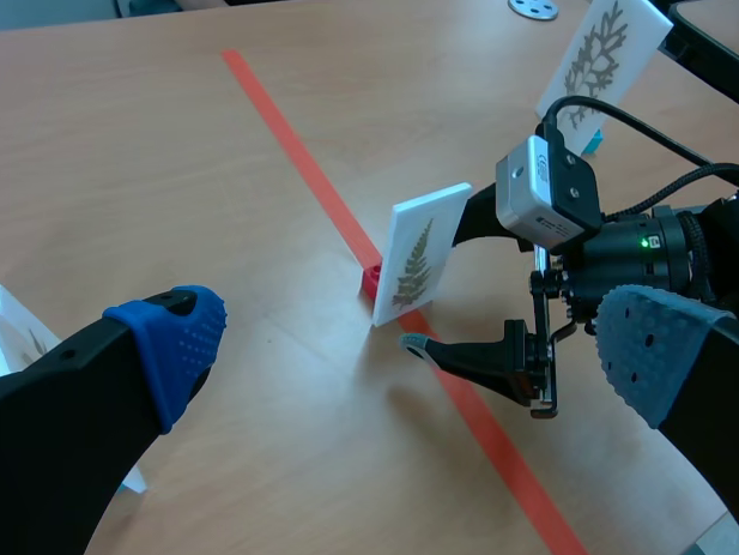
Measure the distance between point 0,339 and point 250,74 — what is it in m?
0.372

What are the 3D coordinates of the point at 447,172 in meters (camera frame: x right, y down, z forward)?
(0.073, -0.099, 0.442)

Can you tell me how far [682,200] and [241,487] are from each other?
48.1cm

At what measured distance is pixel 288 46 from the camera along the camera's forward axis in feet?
1.718

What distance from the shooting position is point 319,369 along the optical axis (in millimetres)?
317

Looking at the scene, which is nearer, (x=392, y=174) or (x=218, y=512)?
(x=218, y=512)

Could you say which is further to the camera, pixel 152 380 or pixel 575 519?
pixel 575 519

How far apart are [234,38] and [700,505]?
23.19 inches

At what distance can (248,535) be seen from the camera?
10.11 inches

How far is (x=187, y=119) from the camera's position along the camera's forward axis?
437mm

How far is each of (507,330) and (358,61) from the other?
0.392 m

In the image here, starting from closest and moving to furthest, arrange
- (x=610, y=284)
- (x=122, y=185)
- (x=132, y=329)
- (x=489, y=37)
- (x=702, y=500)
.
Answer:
(x=132, y=329), (x=610, y=284), (x=702, y=500), (x=122, y=185), (x=489, y=37)

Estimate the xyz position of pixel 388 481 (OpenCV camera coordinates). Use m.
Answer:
(0.012, 0.123, 0.282)

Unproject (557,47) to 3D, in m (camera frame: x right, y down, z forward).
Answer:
(0.241, -0.295, 0.601)

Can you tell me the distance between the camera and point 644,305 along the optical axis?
94 millimetres

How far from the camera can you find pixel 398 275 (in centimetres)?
30.4

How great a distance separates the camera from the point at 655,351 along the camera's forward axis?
9.1cm

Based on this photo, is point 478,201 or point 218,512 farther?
point 478,201

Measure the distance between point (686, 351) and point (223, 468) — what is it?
258 millimetres

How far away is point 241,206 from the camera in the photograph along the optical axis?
38.7 cm

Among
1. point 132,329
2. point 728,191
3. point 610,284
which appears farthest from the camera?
point 728,191

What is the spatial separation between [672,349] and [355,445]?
0.768 feet

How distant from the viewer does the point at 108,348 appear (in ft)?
0.258
